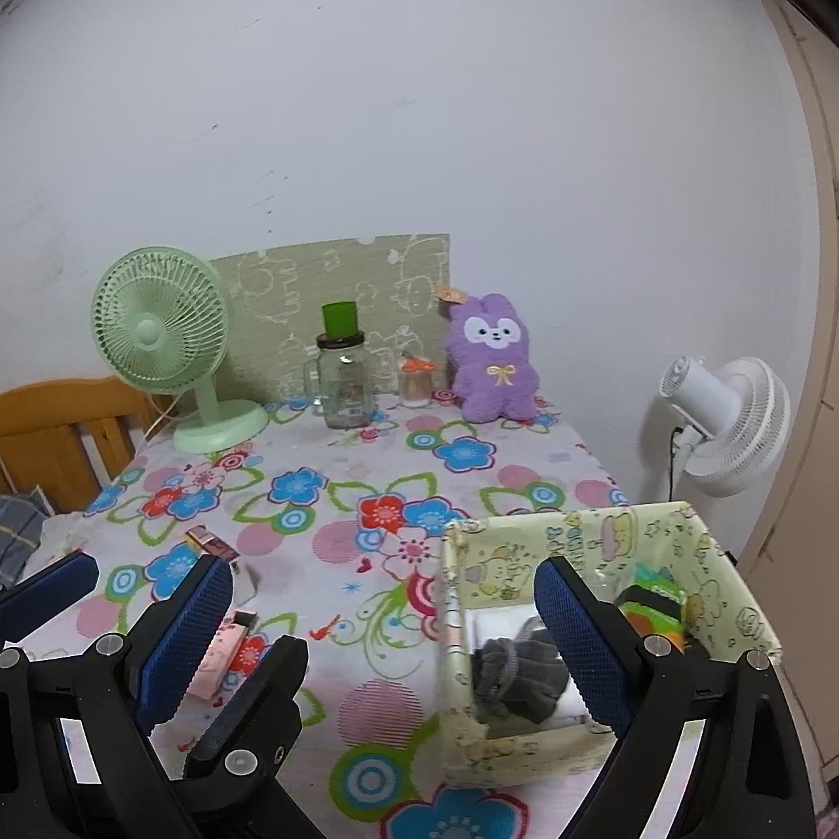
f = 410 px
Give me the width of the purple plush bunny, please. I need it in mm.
122 mm, roughly.
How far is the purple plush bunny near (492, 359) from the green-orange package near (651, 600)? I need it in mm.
Approximately 441 mm.
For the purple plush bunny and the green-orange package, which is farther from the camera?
The purple plush bunny is farther.
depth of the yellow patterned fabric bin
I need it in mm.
About 190 mm.
